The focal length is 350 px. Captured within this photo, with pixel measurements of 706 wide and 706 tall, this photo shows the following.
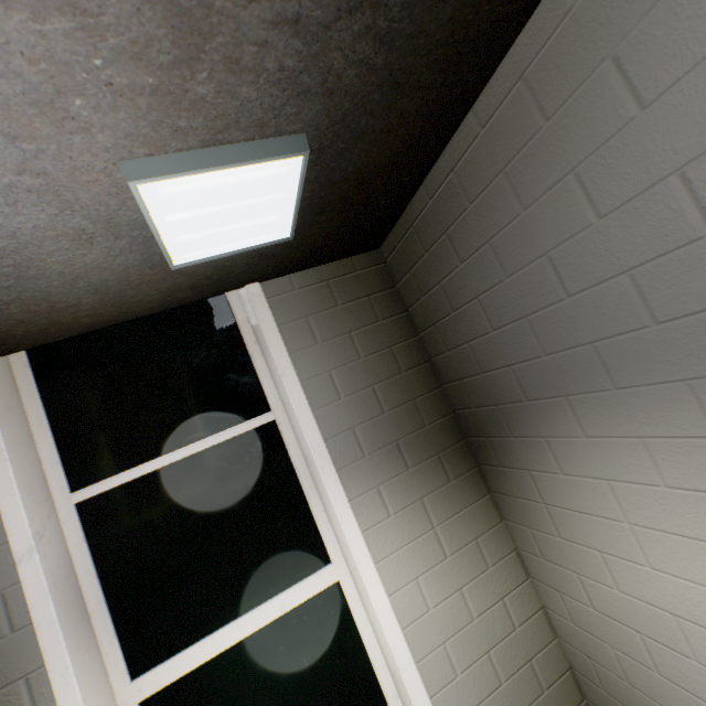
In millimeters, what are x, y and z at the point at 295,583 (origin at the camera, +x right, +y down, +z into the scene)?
(-303, 1203, 1847)

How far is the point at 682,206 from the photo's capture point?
2.77 feet

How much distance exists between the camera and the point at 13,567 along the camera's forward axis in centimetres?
143

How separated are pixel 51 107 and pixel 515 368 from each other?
164 cm

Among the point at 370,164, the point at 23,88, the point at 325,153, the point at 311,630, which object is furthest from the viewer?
the point at 311,630

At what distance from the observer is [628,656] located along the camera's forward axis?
59.6 inches

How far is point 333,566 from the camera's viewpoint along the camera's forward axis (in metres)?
1.89

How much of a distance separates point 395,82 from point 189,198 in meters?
0.69

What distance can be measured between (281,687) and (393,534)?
2.94 feet

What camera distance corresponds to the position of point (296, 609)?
1.82 metres

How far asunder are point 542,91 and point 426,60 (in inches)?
14.0

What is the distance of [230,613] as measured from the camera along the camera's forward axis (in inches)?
68.6

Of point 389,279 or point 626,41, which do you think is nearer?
point 626,41

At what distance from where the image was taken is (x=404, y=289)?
2.12m

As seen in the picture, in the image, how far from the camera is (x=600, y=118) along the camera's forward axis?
0.93 metres

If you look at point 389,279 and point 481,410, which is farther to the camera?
point 389,279

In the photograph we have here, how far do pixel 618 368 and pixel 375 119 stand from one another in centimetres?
111

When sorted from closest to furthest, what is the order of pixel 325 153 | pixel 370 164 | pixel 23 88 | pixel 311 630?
pixel 23 88, pixel 325 153, pixel 370 164, pixel 311 630

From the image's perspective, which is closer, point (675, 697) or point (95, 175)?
point (95, 175)

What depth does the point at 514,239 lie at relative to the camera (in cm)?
130

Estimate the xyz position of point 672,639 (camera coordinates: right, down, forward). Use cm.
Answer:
(116, 104, 129)

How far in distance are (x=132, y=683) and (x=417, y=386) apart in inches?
75.8

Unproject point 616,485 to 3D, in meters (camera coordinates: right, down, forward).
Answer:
(0.95, 0.48, 1.27)
